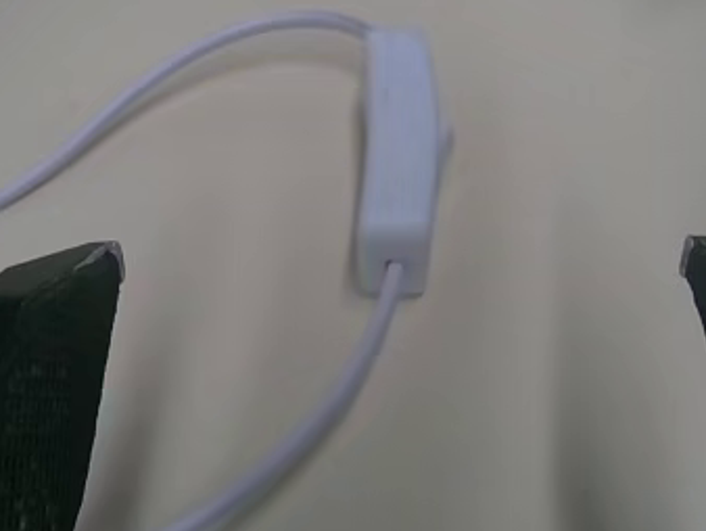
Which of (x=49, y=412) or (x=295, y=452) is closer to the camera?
(x=49, y=412)

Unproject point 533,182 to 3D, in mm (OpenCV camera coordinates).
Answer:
(40, -19, 184)

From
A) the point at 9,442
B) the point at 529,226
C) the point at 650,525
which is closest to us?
the point at 9,442

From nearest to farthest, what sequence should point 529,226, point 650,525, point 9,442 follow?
point 9,442
point 650,525
point 529,226

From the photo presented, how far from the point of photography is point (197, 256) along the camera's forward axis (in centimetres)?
17.7

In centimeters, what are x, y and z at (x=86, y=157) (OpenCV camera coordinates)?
(-6.3, -2.6, 19.3)

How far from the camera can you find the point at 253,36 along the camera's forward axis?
21.3cm

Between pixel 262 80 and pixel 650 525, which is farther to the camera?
pixel 262 80

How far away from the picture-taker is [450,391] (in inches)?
6.17

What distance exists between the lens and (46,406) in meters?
0.079

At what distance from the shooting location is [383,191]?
0.510 ft

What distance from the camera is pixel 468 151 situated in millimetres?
190

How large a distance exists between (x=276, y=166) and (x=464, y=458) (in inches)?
3.11

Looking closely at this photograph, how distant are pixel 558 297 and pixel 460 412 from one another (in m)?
0.032

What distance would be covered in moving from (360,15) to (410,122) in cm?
6.5

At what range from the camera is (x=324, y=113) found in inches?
7.76

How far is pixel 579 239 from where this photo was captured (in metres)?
0.175

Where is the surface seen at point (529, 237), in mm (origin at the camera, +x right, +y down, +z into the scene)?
(37, -6, 176)

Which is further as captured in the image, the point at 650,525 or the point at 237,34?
the point at 237,34

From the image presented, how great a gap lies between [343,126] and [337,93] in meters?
0.011

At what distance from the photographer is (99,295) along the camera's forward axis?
97mm

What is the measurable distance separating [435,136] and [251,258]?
4.7 cm

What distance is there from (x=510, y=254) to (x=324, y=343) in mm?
44
